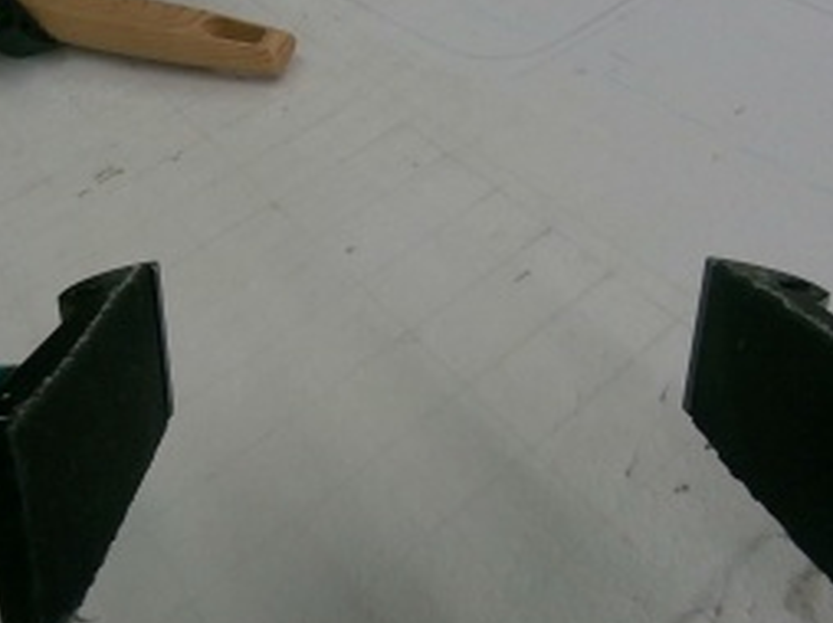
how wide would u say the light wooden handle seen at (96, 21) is About 2.0 cm.
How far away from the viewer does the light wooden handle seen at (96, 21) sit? Roughly 24.6 cm.
